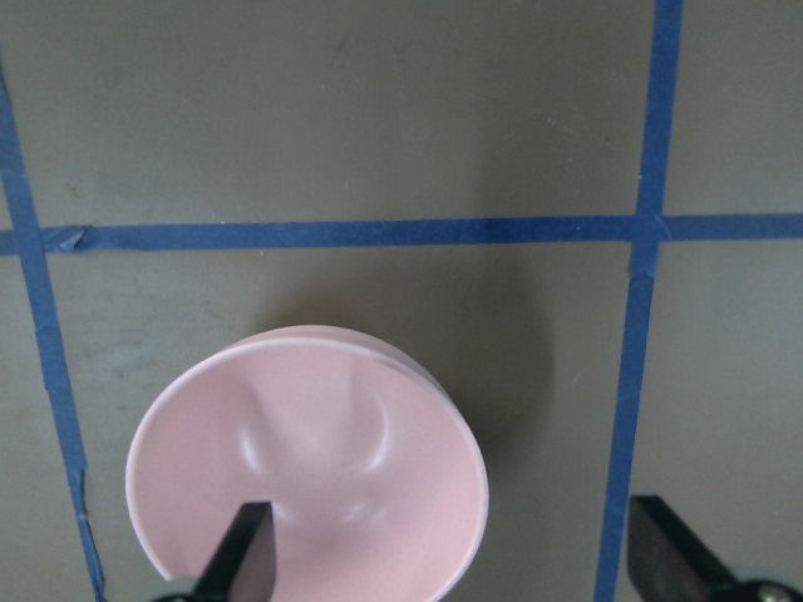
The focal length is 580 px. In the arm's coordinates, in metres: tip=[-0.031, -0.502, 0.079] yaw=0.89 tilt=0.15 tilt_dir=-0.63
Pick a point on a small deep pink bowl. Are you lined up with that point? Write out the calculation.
Small deep pink bowl: pixel (319, 420)
Where the gripper would land: (437, 433)
Error right in the image: about -0.048 m
Error up in the image: about -0.011 m (measured parallel to the ground, though from here the point appears above the landing spot)
Image right, in the arm's axes = (cos(yaw), sin(yaw)) = (cos(0.89), sin(0.89)) = (0.629, 0.777)
Image up, in the arm's axes = (-sin(yaw), cos(yaw)) = (-0.777, 0.629)
Move = error right * image right + error up * image up = -0.048 * (0.629, 0.777) + (-0.011) * (-0.777, 0.629) = (-0.022, -0.044) m
New position = tip + move = (-0.031, -0.502) + (-0.022, -0.044) = (-0.053, -0.546) m
Distance to move = sqrt((-0.022)^2 + (-0.044)^2) = 0.049 m
Lined up (within 0.02 m)? 0.049 >= 0.02, so no
